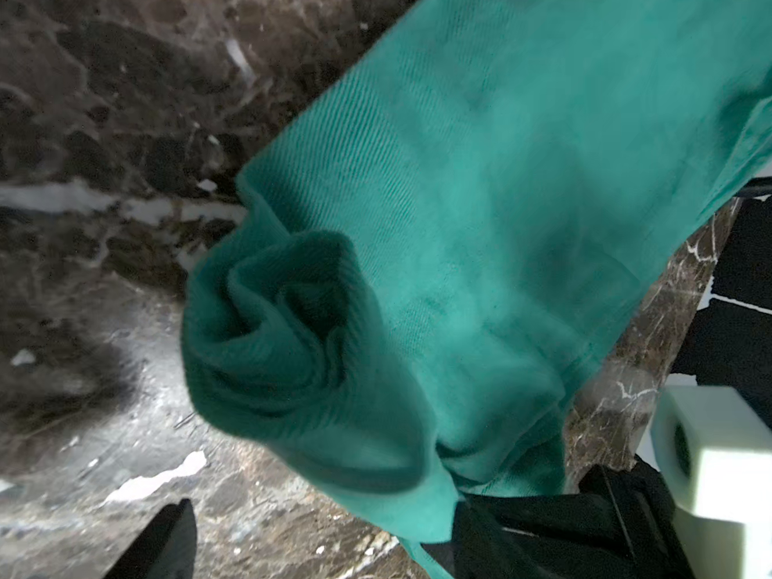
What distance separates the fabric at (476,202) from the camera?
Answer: Roughly 14.9 cm
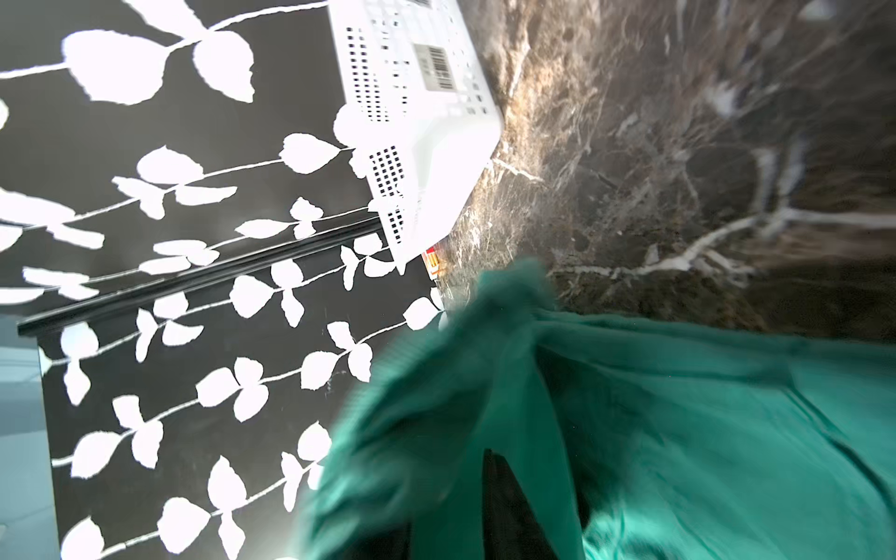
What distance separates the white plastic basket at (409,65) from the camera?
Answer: Roughly 24.5 cm
